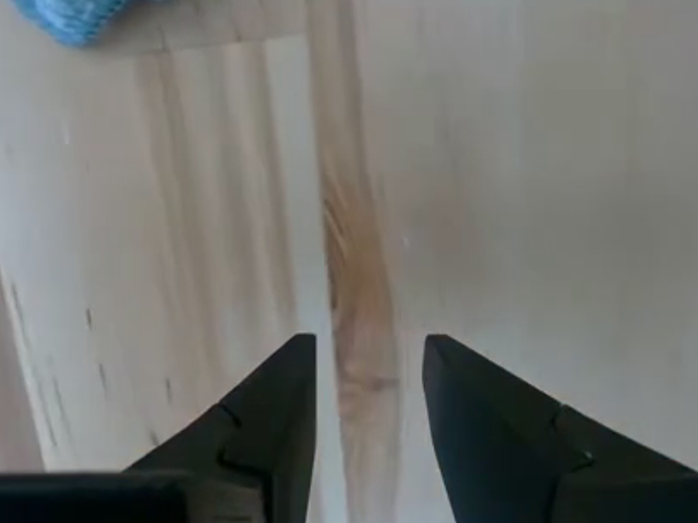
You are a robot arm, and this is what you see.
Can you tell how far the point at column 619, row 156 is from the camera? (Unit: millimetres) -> 117 millimetres
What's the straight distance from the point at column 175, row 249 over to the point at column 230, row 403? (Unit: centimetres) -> 7.1 centimetres
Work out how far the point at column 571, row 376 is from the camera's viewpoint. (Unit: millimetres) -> 129 millimetres
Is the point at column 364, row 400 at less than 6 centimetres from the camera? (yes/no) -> no
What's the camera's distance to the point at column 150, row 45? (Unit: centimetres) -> 12.4 centimetres
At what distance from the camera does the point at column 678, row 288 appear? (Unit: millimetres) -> 122 millimetres
